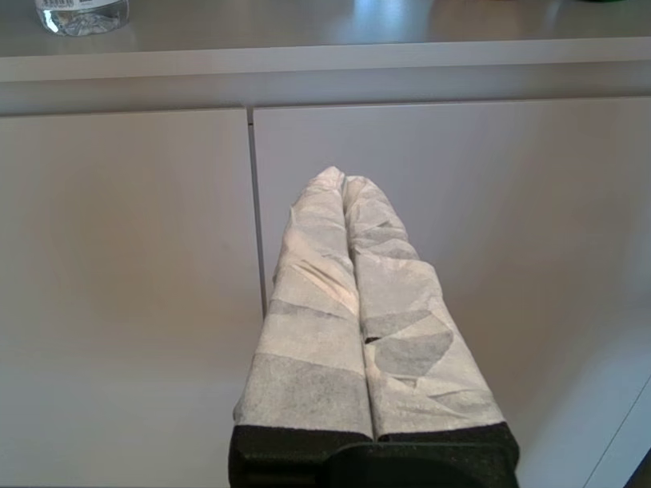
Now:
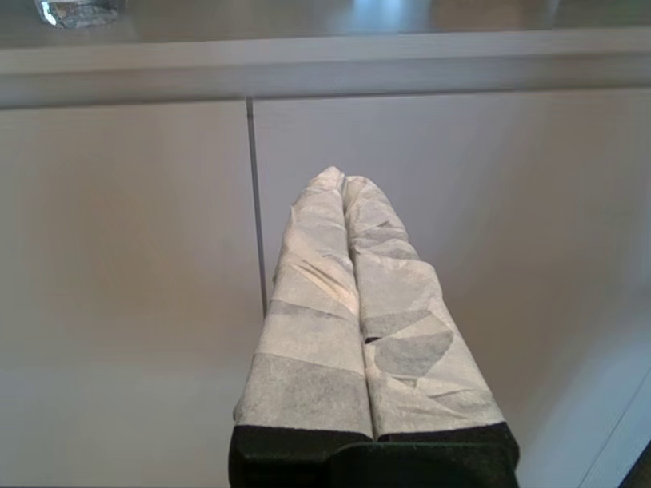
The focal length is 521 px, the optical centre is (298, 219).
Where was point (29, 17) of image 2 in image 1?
[31, 24]
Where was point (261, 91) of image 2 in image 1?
[262, 99]
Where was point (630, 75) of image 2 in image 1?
[629, 83]
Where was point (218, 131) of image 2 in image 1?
[219, 138]
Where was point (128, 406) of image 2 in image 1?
[128, 412]
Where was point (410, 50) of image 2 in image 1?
[410, 58]
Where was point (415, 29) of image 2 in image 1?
[415, 37]
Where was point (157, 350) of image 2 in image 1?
[157, 356]
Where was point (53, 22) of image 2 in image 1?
[55, 30]
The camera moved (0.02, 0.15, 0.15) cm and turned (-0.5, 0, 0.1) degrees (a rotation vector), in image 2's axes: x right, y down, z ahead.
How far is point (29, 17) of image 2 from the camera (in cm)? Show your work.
Same point in image 1: (31, 24)
Lens distortion: small
Corrected for the turn = (31, 24) rotated by (0.5, 0, -0.1) degrees = (30, 19)
Parallax in y = 19 - 17 = 2 px, too small to triangulate
Estimated depth ≈ 41.9 cm
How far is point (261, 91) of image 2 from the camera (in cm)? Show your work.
Same point in image 1: (262, 99)
Lens distortion: small
Corrected for the turn = (262, 99) rotated by (0.5, 0, -0.1) degrees = (262, 94)
Parallax in y = 94 - 91 = 3 px, too small to triangulate
Estimated depth ≈ 38.3 cm
